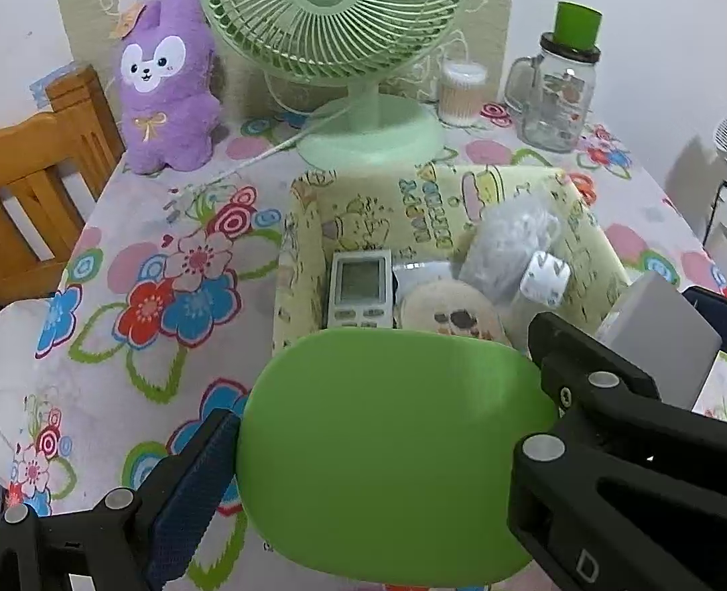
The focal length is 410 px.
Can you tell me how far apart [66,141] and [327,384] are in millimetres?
591

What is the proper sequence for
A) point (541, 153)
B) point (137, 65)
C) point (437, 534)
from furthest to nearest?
1. point (541, 153)
2. point (137, 65)
3. point (437, 534)

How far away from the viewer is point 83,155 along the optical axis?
47.2 centimetres

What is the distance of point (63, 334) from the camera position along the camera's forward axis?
314mm

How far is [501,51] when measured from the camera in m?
0.478

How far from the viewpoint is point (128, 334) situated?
0.312m

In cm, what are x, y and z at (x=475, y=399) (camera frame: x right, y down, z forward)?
(3.0, 2.9, 10.8)

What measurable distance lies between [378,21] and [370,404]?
0.279 metres

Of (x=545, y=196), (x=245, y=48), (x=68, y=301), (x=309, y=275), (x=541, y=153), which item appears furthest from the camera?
(x=541, y=153)

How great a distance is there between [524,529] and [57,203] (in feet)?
2.435

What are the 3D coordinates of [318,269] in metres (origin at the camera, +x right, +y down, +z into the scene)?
(-0.031, -0.018, 0.285)

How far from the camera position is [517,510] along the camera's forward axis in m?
0.064

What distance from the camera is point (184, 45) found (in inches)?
14.43

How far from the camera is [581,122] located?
16.15 inches

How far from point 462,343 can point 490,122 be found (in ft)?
1.550

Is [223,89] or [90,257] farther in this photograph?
[223,89]

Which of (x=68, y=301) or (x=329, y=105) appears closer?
(x=68, y=301)

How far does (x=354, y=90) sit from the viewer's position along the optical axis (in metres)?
0.409

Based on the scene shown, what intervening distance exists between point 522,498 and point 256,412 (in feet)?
0.247

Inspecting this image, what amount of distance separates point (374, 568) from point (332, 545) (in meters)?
0.013

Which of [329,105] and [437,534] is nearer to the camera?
[437,534]

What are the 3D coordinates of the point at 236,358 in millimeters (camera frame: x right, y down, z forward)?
(-95, 46, 296)

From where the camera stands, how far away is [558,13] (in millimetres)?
332
